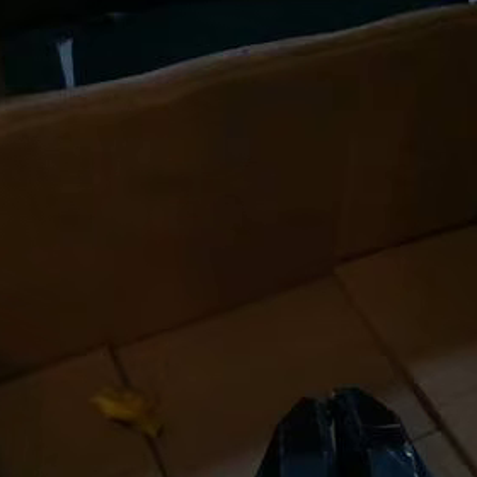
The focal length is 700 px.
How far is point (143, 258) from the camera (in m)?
0.38
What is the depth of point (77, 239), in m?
0.35
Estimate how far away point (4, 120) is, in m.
0.30
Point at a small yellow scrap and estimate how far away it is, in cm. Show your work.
Pixel: (128, 406)
Opposite edges: (98, 393), (161, 422)
Size in pixels = √((161 - 98)² + (422 - 393)²) = 69 px
Physical size ≈ 3.8 cm
Depth = focal length × physical size / size in pixels = 700 × 3.8 / 69 = 38.6 cm
